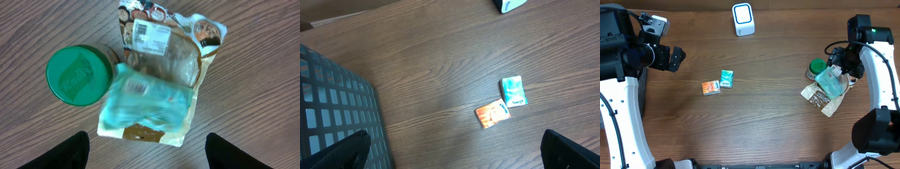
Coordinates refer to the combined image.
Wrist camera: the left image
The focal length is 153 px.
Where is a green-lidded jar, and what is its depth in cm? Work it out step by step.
Location: (78, 74)
Endpoints: (45, 75), (112, 75)
Size in pixels = 112 − 45 = 67 px
Real size ≈ 6.8 cm
Distance = focal length × real size / size in pixels = 153 × 6.8 / 67 = 15.5 cm
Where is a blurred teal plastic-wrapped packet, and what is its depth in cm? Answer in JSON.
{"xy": [150, 101], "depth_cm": 18.7}
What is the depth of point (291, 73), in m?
0.254
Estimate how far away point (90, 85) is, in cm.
16.4
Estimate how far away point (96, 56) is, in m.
0.155
